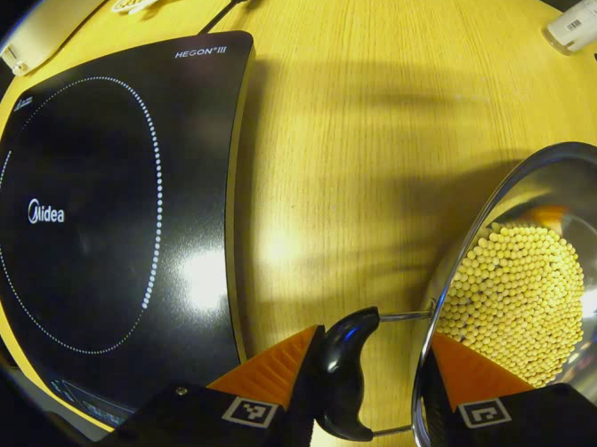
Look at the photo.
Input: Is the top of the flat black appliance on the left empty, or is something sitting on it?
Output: Empty
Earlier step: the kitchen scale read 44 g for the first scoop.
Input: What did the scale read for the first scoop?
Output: 44 g
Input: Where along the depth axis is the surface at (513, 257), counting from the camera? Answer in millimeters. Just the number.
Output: 162
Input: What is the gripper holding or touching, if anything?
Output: The metal pot, at its black handle
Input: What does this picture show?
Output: A gripper with orange-tipped fingers is at the black handle of a metal pot of yellow beans, beside a black Midea cooktop on a wooden table.
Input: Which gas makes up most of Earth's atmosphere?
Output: Nitrogen
